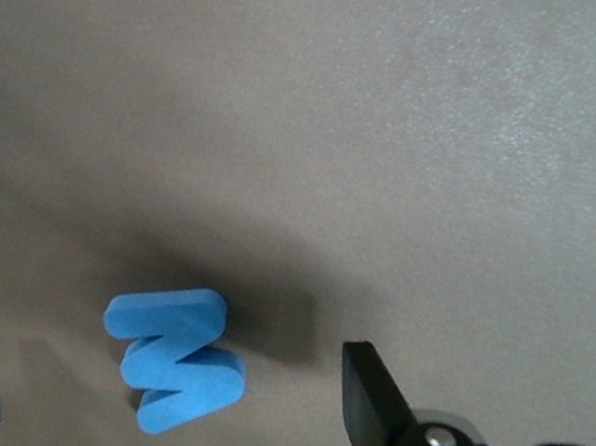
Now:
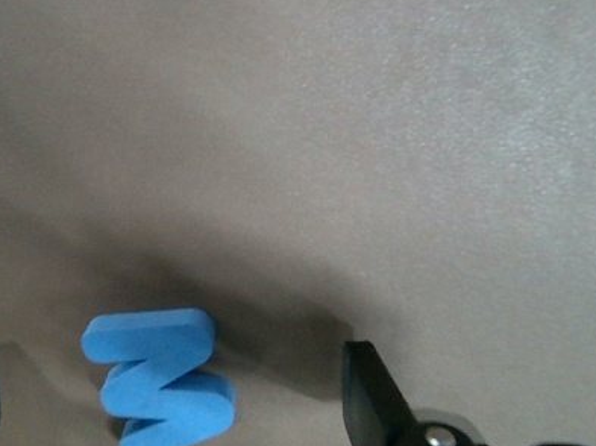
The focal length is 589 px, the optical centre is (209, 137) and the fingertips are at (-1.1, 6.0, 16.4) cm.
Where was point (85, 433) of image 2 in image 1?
[104, 403]
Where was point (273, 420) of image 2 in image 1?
[280, 393]
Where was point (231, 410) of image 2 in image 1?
[241, 383]
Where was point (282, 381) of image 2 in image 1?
[288, 356]
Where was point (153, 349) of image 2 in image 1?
[169, 326]
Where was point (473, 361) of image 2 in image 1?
[466, 340]
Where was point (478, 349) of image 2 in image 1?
[470, 328]
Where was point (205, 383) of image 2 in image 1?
[217, 357]
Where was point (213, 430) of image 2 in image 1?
[224, 400]
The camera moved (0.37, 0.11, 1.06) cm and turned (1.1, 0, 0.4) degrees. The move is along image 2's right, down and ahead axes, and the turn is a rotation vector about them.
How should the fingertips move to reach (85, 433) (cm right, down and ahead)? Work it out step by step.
In image 1: (104, 403)
Lens distortion: small
Without the rotation = (104, 403) rotated by (-1.1, 0, -0.4) degrees = (105, 417)
Disparity in x = 105 − 85 = 20 px
Pixels from centre = 105 − 209 = -104 px
Depth = (focal length × move right − pixels from centre × move ahead) / disparity = (589 × 0.37 − (-104) × 1.06) / 20 = (217.93 − (-110.24)) / 20 = 328.17 / 20 = 16.4 cm
Right of the camera = (x − centre x) × depth / focal length = (85 − 209) × 16.4 / 589 = -3.5 cm
Down from the camera = (y − centre y) × depth / focal length = (433 − 137) × 16.4 / 589 = 8.2 cm
Offset = (right, down, depth) − fingertips = (-3.5, 8.2, 16.4) − (-1.1, 6.0, 16.4) = (-2.4, 2.2, 0.0) cm
Between the fingers? no
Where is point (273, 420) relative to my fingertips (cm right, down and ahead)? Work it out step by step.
In image 1: (280, 393)
Lens distortion: small
Without the rotation = (280, 393) rotated by (-1.1, 0, -0.4) degrees = (282, 406)
Disparity in y = 406 − 420 = -14 px
Pixels from centre = 406 − 137 = 269 px
Depth = (focal length × move down − pixels from centre × move ahead) / disparity = (589 × 0.11 − 269 × 1.06) / (-14) = (64.79 − 285.14) / (-14) = -220.35 / (-14) = 15.7 cm
Right of the camera = (x − centre x) × depth / focal length = (273 − 209) × 15.7 / 589 = 1.7 cm
Down from the camera = (y − centre y) × depth / focal length = (420 − 137) × 15.7 / 589 = 7.5 cm
Offset = (right, down, depth) − fingertips = (1.7, 7.5, 15.7) − (-1.1, 6.0, 16.4) = (2.8, 1.5, -0.7) cm
Between the fingers? maybe
